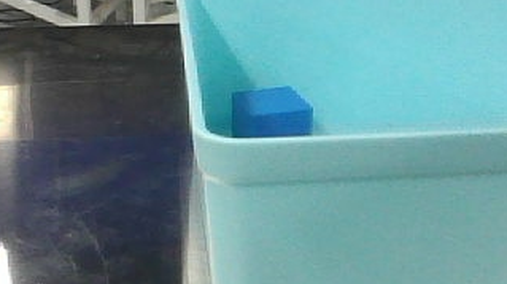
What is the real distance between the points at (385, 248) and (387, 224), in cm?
0.9
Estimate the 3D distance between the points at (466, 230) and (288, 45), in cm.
23.1
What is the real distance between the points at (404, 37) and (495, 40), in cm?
5.6
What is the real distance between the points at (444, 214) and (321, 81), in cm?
23.2
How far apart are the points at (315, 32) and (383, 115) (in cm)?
6.7
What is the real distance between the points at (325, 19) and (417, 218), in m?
0.23
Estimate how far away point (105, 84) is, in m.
0.70
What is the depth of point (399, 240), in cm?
24.5
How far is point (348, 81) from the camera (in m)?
0.47
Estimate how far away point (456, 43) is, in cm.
46.3
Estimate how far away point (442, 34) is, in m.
0.46
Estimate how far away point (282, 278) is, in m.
0.25
